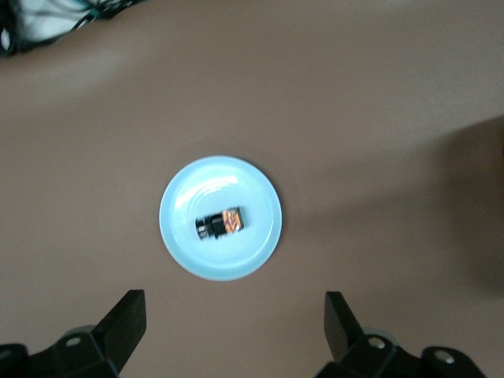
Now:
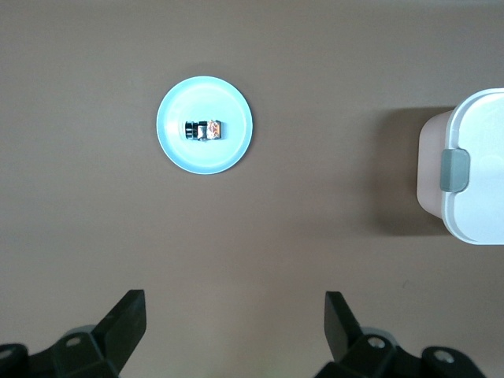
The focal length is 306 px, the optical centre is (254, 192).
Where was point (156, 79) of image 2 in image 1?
[148, 176]
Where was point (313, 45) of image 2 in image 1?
[329, 81]
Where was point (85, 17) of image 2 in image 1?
[53, 128]
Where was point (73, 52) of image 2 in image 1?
[47, 170]
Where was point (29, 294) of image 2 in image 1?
out of view
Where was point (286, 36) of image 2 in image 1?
[291, 81]
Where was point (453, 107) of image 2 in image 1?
out of view
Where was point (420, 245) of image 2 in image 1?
out of view
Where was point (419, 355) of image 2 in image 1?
on the gripper
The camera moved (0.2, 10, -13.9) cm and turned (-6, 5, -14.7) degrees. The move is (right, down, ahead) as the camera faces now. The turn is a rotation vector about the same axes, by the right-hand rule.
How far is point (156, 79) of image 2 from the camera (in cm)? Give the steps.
Same point in image 1: (148, 176)
Lens distortion: small
Without the rotation = (148, 176) rotated by (6, -5, 14.7) degrees = (128, 111)
Disparity in y = 111 - 79 = 32 px
Pixels from centre = 111 - 192 = -81 px
Depth = (focal length · move down - pixels from centre · move ahead) / disparity = (306 · 10 - (-81) · (-13.9)) / 32 = (3060 - 1125.9) / 32 = 1934.1 / 32 = 60.4 cm
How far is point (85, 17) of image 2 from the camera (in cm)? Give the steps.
Same point in image 1: (53, 128)
Lens distortion: small
Without the rotation = (53, 128) rotated by (6, -5, 14.7) degrees = (34, 30)
Disparity in x = 34 - 85 = -51 px
Pixels from centre = 34 - 254 = -220 px
Depth = (focal length · move right - pixels from centre · move ahead) / disparity = (306 · 0.2 - (-220) · (-13.9)) / (-51) = (61.2 - 3058) / (-51) = -2996.8 / (-51) = 58.8 cm
